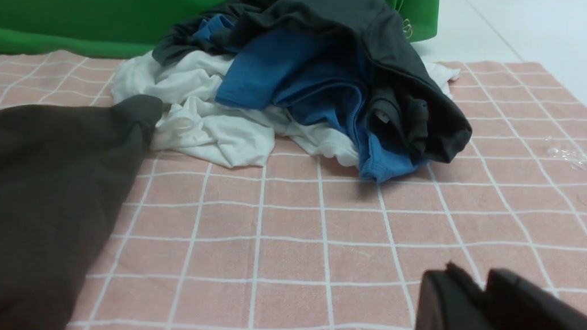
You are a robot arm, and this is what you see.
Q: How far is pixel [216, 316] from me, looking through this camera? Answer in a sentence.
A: Along the camera's viewing axis, pixel [216, 316] is 12.3 inches out.
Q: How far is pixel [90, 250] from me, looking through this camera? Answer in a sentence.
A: Along the camera's viewing axis, pixel [90, 250] is 12.8 inches out.
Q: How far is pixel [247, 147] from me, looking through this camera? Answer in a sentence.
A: Along the camera's viewing axis, pixel [247, 147] is 18.2 inches out.
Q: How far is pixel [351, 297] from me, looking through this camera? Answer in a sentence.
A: Along the camera's viewing axis, pixel [351, 297] is 12.9 inches out.
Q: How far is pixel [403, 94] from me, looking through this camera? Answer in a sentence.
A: Along the camera's viewing axis, pixel [403, 94] is 17.6 inches out.
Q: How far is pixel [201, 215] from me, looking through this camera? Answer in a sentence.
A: Along the camera's viewing axis, pixel [201, 215] is 15.5 inches out.
